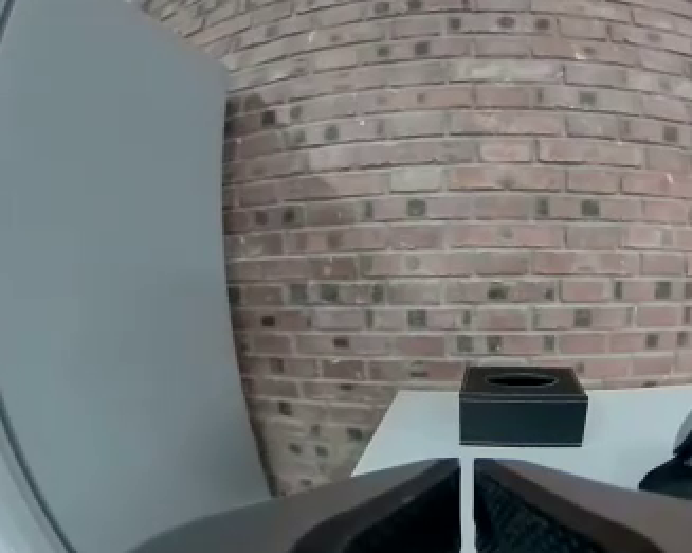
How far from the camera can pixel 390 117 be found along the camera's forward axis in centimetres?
64.5

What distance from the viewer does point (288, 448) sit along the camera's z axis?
0.84 m

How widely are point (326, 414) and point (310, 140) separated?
643 mm

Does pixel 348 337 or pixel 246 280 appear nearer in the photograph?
pixel 348 337

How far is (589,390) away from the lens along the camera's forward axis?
52.9cm

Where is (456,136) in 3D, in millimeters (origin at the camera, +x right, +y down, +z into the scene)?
(208, -290, 597)

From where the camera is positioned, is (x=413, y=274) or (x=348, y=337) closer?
(x=413, y=274)

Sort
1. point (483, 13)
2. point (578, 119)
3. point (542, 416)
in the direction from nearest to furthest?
point (542, 416) < point (578, 119) < point (483, 13)

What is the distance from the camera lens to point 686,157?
0.40 m

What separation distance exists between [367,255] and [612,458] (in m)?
0.60

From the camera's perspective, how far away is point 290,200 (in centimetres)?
74.9

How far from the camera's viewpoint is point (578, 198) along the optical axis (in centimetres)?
51.3

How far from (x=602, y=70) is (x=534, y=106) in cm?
18.2

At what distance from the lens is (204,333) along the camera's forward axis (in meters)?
0.68

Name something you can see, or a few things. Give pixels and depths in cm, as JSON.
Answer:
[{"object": "case", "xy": [688, 475], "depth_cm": 18.4}]

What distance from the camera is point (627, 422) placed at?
0.39 meters

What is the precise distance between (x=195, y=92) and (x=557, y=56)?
0.74 metres

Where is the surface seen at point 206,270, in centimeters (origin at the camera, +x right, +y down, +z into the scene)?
(-29.5, -1.5, 69.8)
